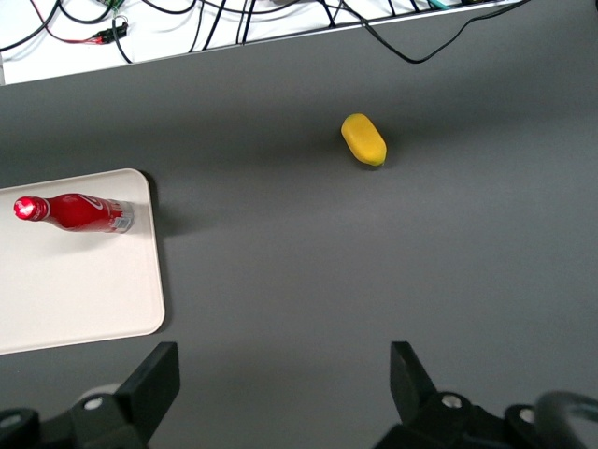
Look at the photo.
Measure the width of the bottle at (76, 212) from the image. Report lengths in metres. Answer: Maybe 0.047 m.
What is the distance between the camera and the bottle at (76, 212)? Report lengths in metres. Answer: The bottle at (76, 212) sits about 0.454 m away.
